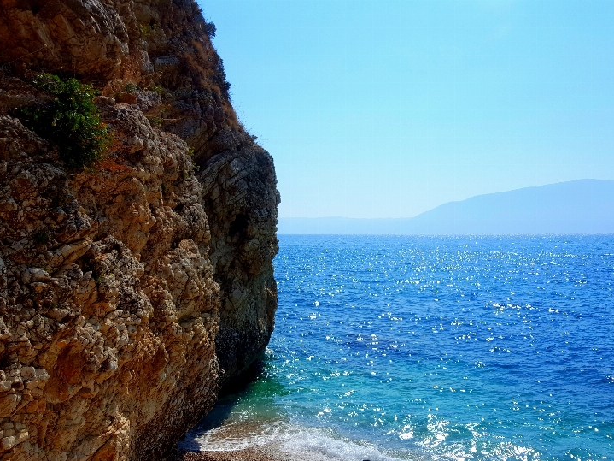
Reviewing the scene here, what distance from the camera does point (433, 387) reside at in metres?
21.8

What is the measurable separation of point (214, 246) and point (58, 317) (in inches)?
430

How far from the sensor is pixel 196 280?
41.0 feet

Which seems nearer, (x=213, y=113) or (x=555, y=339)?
(x=213, y=113)

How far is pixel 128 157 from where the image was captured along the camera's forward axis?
10.4m

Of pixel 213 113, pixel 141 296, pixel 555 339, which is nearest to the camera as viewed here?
pixel 141 296

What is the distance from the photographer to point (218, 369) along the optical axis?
15.4 meters

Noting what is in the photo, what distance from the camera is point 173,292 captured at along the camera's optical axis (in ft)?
38.4

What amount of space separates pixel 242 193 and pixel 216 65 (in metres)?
6.32

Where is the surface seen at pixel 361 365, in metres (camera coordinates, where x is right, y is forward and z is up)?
(2.97, 24.78, -7.32)

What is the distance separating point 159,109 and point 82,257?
5.43m

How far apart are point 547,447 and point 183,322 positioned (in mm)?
13588

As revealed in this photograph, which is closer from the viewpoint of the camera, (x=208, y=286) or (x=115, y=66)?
(x=115, y=66)

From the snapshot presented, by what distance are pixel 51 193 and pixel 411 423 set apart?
15225mm

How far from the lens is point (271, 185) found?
21.7 metres

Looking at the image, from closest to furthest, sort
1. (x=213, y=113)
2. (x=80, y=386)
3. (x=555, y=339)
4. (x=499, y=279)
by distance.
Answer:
(x=80, y=386) < (x=213, y=113) < (x=555, y=339) < (x=499, y=279)

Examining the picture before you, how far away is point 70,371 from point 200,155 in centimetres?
1186

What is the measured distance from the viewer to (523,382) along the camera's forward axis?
73.7 feet

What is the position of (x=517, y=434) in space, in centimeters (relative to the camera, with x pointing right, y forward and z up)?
(792, 1702, -766)

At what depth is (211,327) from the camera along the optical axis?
536 inches

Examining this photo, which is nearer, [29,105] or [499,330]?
[29,105]

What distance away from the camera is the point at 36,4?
9746mm

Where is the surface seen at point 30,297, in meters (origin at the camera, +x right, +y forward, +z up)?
(-4.63, 7.78, -1.12)
